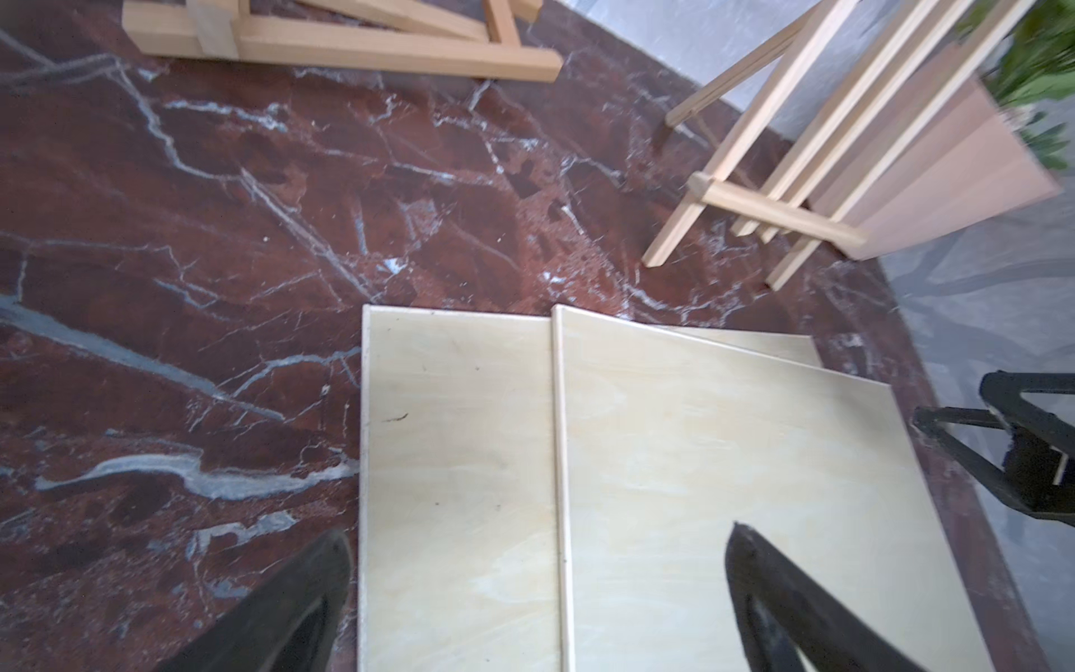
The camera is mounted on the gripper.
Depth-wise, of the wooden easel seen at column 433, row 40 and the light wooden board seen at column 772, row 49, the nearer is the wooden easel.
